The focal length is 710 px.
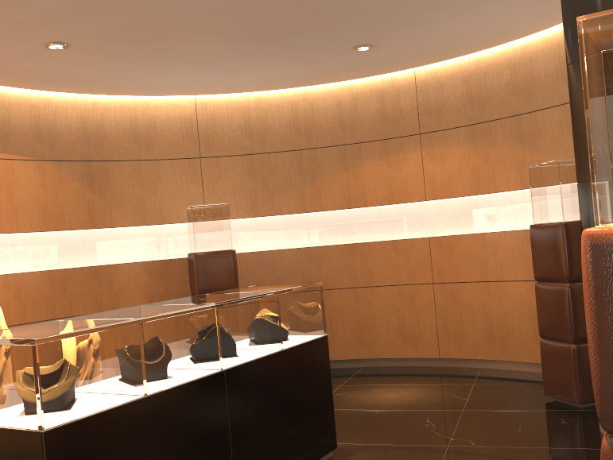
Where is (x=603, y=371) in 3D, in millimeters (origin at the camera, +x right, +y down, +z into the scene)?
(691, 329, 1665)

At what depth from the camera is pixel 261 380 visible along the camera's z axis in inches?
165

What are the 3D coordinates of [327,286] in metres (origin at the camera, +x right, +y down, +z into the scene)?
(0.25, 0.66, 8.27)

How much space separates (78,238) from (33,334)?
4.69 m

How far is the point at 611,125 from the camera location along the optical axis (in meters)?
1.68

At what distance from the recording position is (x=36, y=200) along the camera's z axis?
7196 mm

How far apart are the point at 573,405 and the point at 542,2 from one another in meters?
3.31

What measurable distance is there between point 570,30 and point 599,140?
369cm

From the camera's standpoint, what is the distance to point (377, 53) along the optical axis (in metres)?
7.02

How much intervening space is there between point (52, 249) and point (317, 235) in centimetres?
297

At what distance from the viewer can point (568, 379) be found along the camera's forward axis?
5.75 meters

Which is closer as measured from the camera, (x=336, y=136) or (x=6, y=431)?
(x=6, y=431)

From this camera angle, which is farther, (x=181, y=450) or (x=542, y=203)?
(x=542, y=203)

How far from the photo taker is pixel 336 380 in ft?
24.8

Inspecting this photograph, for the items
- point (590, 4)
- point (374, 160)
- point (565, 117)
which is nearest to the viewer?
point (590, 4)

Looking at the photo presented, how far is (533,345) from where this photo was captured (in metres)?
7.16

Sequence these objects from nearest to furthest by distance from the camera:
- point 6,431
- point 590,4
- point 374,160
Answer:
1. point 6,431
2. point 590,4
3. point 374,160

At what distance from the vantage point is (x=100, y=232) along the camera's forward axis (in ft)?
25.1

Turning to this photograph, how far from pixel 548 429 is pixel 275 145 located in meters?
4.50

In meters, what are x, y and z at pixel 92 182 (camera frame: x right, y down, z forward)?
(-2.34, -0.52, 7.64)

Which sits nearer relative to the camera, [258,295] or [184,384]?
[184,384]

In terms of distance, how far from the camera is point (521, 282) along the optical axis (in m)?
7.23

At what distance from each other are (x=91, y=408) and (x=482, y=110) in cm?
560
